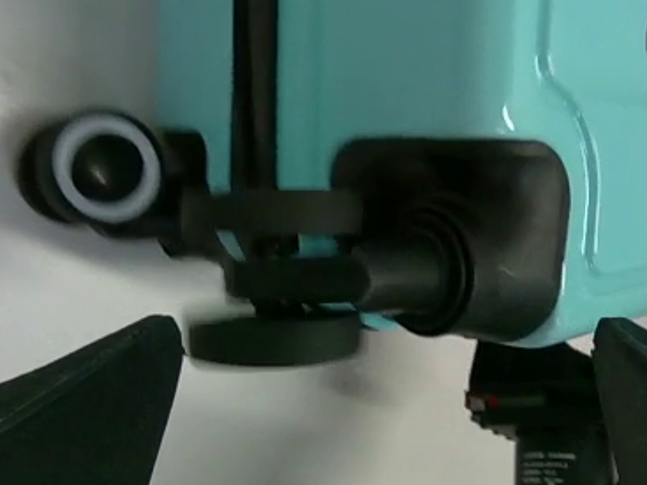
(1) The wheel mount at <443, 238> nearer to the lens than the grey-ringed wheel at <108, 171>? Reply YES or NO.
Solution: YES
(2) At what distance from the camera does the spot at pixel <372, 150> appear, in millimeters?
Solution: 204 millimeters
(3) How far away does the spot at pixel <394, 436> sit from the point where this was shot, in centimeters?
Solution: 48.4 centimeters
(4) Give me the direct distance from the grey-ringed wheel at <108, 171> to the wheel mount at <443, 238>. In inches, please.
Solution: 6.6 inches
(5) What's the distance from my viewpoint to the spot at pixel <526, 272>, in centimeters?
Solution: 19.1 centimeters
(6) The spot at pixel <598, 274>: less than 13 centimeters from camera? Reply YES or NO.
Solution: NO
